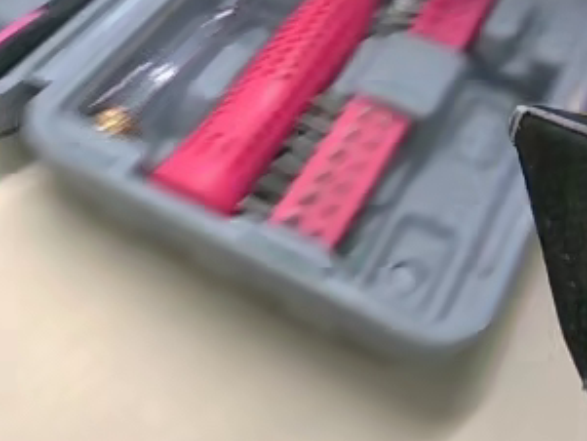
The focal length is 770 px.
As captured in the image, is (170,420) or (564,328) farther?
(170,420)

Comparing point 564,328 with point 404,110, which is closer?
point 564,328

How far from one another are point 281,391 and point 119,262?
0.186ft

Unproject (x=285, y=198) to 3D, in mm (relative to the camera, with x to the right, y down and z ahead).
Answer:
(-2, -5, 185)

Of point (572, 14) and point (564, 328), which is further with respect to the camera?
point (572, 14)

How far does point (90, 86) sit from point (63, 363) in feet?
0.23

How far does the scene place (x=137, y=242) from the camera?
0.694ft

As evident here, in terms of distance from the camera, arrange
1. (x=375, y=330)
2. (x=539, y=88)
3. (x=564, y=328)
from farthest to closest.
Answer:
1. (x=539, y=88)
2. (x=375, y=330)
3. (x=564, y=328)

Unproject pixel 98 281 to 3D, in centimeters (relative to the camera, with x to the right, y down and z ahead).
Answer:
(-5.2, 1.6, 20.0)

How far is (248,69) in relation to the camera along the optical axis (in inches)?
8.34

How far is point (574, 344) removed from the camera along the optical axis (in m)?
0.09

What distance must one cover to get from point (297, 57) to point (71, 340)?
0.313 ft

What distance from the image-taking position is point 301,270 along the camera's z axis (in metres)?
0.17

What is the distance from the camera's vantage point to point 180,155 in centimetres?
18.5

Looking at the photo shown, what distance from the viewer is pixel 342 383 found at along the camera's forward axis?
0.618 feet

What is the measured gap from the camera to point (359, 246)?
0.625ft

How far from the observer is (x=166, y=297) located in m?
0.20

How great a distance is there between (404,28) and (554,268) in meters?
0.14

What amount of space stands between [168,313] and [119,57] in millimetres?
70

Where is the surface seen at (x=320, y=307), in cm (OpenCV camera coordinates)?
(0.5, 1.8, 16.6)

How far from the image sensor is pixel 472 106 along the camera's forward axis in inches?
8.66

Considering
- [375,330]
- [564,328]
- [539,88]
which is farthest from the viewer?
[539,88]
